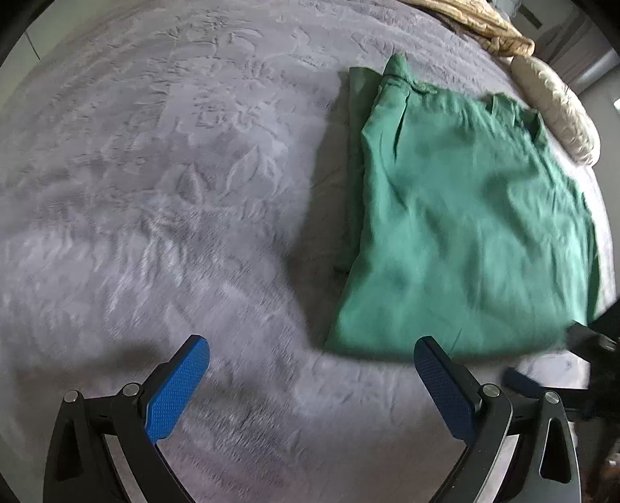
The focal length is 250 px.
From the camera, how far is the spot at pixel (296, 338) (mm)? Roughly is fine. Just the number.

136

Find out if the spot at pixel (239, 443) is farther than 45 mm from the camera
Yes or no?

Yes.

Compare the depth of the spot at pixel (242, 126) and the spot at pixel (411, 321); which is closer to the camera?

spot at pixel (411, 321)

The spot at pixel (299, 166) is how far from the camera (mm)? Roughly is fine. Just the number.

166

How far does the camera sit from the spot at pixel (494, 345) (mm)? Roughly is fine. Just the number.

153

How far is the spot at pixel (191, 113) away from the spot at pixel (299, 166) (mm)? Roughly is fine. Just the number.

102

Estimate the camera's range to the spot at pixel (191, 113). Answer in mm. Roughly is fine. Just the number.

161

